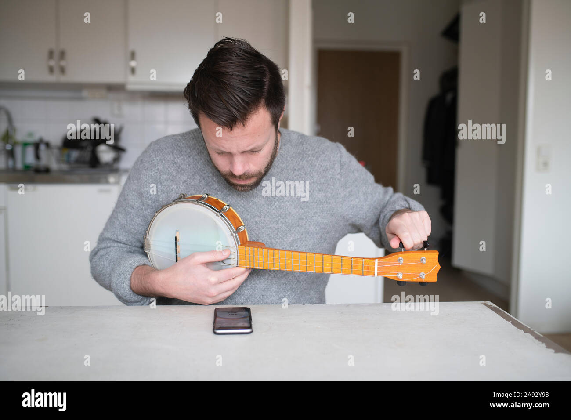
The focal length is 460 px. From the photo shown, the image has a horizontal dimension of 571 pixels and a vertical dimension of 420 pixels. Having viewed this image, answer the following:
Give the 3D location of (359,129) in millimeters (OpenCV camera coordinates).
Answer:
(797, -873, 5000)

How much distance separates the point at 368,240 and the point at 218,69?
1324 mm

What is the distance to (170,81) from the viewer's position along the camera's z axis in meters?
3.08

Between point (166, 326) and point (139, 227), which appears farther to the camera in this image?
point (139, 227)

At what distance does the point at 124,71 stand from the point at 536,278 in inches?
116

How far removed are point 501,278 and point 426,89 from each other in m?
2.34

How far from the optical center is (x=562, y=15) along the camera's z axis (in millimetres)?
2664

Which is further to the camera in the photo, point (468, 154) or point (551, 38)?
point (468, 154)

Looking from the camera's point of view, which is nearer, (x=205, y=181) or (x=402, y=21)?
(x=205, y=181)

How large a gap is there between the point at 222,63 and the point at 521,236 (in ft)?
7.78

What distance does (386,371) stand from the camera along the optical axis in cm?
69

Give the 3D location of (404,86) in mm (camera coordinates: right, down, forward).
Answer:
(1280, -1333, 4973)

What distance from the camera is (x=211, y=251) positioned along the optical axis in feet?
3.36

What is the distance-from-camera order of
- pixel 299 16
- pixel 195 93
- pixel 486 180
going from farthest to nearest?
pixel 486 180 → pixel 299 16 → pixel 195 93

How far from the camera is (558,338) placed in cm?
277

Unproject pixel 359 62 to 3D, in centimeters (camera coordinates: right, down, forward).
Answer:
(78, -157, 491)

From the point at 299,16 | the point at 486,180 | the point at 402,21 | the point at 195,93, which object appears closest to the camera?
the point at 195,93

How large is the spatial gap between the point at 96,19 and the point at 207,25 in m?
0.72

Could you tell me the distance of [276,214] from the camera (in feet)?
4.35

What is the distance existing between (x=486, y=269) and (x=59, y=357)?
3562mm

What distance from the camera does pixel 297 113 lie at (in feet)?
8.78

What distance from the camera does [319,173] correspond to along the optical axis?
4.50 ft

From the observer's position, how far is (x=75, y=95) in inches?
131
